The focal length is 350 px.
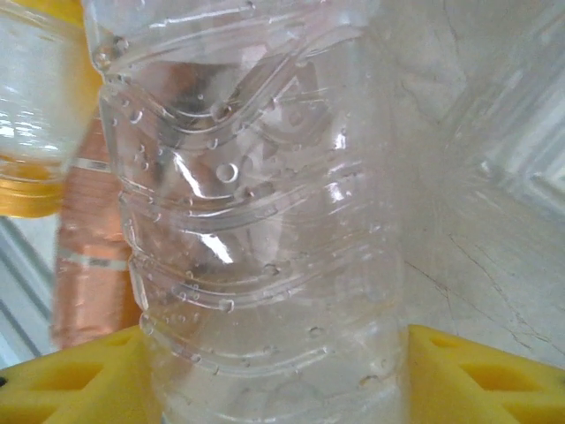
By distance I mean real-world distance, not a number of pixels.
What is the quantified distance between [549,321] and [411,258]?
1.93 inches

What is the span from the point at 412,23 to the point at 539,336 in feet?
0.39

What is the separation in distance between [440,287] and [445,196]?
3.4cm

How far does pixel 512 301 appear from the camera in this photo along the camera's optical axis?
0.12 metres

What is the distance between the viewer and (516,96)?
113mm

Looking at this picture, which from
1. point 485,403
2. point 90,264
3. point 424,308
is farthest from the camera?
point 424,308

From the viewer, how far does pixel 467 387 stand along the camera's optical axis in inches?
2.38

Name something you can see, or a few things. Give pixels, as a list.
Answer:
- clear ribbed bottle (266, 230)

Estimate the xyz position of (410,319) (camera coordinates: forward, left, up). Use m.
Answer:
(0.135, -0.051, -0.041)

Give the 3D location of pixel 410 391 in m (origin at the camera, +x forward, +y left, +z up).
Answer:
(0.083, -0.032, -0.043)

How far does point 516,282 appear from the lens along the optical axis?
0.395 ft

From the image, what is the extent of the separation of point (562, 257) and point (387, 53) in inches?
3.62

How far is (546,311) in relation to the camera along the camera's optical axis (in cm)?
11.9

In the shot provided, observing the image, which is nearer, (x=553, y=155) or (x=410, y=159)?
(x=553, y=155)

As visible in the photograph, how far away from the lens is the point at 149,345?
79mm

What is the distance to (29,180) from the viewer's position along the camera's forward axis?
14.5cm

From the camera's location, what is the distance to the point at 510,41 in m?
0.11

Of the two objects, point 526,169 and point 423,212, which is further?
point 423,212
